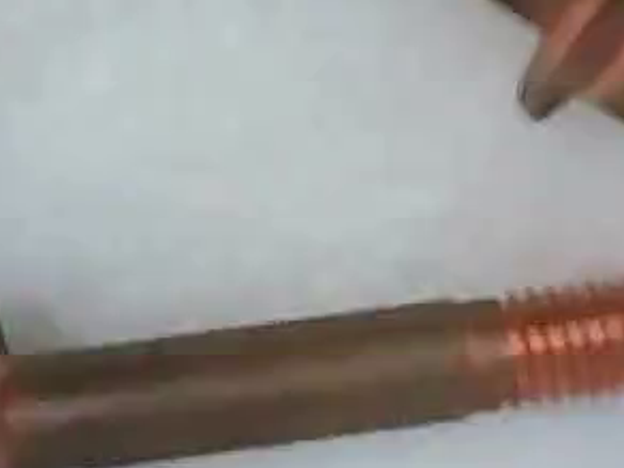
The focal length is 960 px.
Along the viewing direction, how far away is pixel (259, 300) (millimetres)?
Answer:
About 175 mm.
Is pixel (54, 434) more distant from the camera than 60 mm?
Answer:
yes
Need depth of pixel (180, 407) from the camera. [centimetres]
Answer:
14.3 cm or so.
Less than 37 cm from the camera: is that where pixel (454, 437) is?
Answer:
yes
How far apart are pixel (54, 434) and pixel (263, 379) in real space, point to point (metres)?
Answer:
The distance is about 0.032 m.
